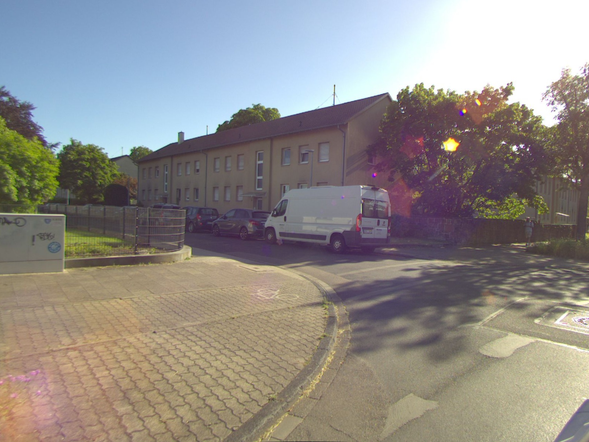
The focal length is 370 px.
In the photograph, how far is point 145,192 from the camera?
4851 cm

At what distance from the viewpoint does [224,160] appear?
35.0 metres

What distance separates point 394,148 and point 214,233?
1576 centimetres

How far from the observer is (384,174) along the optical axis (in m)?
27.4

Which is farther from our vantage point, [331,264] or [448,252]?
[448,252]

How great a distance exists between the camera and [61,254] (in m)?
8.78

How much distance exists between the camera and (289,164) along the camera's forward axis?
28378 millimetres

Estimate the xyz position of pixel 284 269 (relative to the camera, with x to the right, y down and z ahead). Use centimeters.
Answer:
(-26, 120, 940)

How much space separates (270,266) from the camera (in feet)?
31.4

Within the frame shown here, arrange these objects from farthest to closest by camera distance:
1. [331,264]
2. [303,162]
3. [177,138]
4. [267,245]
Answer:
[177,138], [303,162], [267,245], [331,264]

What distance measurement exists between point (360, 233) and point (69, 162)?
51832 mm

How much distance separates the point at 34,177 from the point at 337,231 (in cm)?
1929

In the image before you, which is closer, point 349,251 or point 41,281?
point 41,281

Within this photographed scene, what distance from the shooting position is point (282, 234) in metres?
15.7

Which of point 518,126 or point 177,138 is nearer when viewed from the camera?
point 518,126

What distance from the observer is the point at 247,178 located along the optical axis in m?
32.3

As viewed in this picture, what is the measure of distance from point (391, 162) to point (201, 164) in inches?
854

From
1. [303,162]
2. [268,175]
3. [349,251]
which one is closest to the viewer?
[349,251]

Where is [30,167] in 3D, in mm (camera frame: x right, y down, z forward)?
(-15603, -3080, 22110)

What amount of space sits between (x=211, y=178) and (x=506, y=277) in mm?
31490

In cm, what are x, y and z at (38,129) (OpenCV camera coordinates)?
(-2787, -962, 4064)

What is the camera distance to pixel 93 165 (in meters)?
55.0

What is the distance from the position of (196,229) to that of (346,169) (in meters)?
10.4
